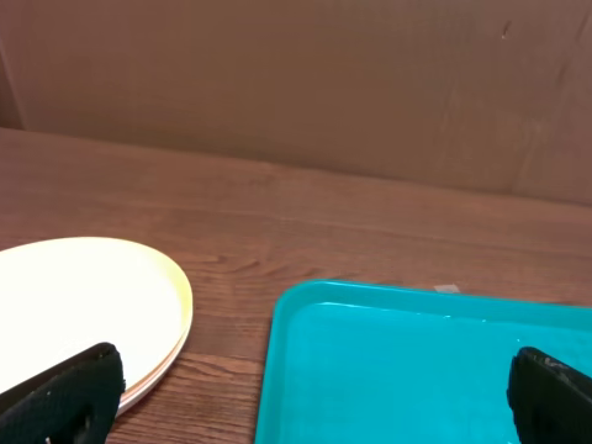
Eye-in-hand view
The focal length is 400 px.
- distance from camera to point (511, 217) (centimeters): 55.3
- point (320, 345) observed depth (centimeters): 31.7
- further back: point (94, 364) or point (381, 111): point (381, 111)
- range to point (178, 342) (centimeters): 28.5
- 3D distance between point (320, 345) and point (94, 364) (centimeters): 24.9
